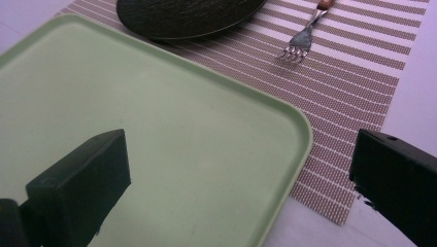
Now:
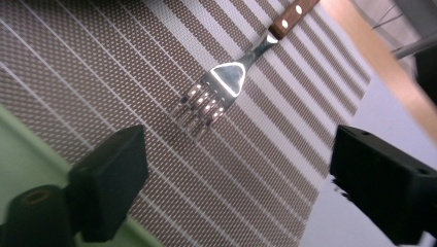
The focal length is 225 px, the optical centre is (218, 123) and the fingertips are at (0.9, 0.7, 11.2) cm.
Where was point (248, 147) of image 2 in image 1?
[328, 67]
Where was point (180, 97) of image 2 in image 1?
[279, 57]
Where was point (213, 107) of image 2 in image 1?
[298, 55]
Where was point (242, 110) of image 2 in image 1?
[317, 52]
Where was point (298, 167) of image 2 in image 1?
[372, 69]
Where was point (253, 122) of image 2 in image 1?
[327, 56]
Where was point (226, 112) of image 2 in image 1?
[307, 56]
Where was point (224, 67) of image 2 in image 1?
[296, 37]
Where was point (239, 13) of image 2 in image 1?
[297, 11]
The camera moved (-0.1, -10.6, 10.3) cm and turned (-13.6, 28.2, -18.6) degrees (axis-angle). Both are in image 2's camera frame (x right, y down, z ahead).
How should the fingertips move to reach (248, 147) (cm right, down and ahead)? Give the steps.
Match in image 1: (328, 67)
Lens distortion: small
Without the rotation = (328, 67) rotated by (13.6, -28.2, 18.6) degrees = (234, 37)
Disparity in y = 37 − 147 = -110 px
Pixels from centre = 37 − 123 = -86 px
Depth = (focal length × move down − pixels from centre × move ahead) ÷ disparity = (225 × (-10.6) − (-86) × 10.3) ÷ (-110) = (-2385 − (-885.8)) ÷ (-110) = -1499.2 ÷ (-110) = 13.6 cm
Right of the camera = (x − centre x) × depth ÷ focal length = (248 − 218) × 13.6 ÷ 225 = 1.8 cm
Down from the camera = (y − centre y) × depth ÷ focal length = (147 − 123) × 13.6 ÷ 225 = 1.5 cm
Offset = (right, down, depth) − fingertips = (1.8, 1.5, 13.6) − (0.9, 0.7, 11.2) = (0.9, 0.8, 2.4) cm
Between the fingers? no
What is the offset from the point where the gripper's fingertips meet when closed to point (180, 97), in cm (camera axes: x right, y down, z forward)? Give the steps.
Match in image 1: (279, 57)
Lens distortion: small
Without the rotation = (279, 57) rotated by (13.6, -28.2, 18.6) degrees = (196, 4)
Disparity in y = 4 − 97 = -93 px
Pixels from centre = 4 − 123 = -119 px
Depth = (focal length × move down − pixels from centre × move ahead) ÷ disparity = (225 × (-10.6) − (-119) × 10.3) ÷ (-93) = (-2385 − (-1225.7)) ÷ (-93) = -1159.3 ÷ (-93) = 12.5 cm
Right of the camera = (x − centre x) × depth ÷ focal length = (180 − 218) × 12.5 ÷ 225 = -2.1 cm
Down from the camera = (y − centre y) × depth ÷ focal length = (97 − 123) × 12.5 ÷ 225 = -1.4 cm
Offset = (right, down, depth) − fingertips = (-2.1, -1.4, 12.5) − (0.9, 0.7, 11.2) = (-3.0, -2.1, 1.3) cm
Between the fingers? no
